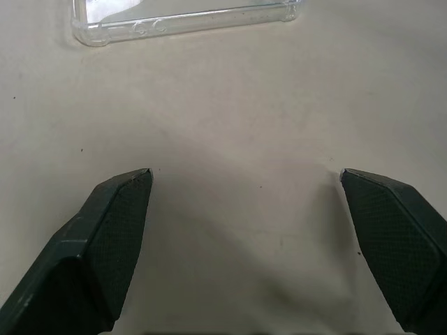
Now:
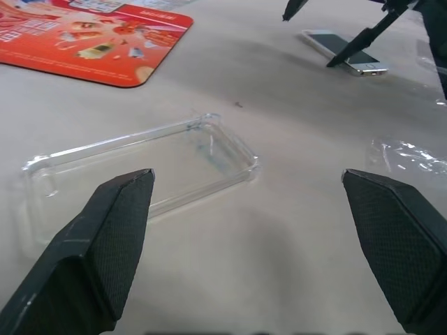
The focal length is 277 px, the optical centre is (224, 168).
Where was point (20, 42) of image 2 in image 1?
out of view
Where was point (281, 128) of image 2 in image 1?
out of view
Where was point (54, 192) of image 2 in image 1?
out of view
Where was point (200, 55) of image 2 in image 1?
out of view
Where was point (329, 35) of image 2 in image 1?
out of view
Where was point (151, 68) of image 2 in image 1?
out of view
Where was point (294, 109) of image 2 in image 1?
out of view
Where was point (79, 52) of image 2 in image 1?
out of view
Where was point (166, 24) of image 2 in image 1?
out of view
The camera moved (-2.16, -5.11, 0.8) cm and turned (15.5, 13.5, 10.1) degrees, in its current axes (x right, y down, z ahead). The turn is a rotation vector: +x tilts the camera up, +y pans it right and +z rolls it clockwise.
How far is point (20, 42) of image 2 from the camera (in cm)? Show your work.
Same point in image 1: out of view, so can't triangulate
Estimated depth ≈ 23.8 cm
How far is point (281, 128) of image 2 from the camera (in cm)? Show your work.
Same point in image 1: out of view, so can't triangulate
Estimated depth ≈ 20.9 cm
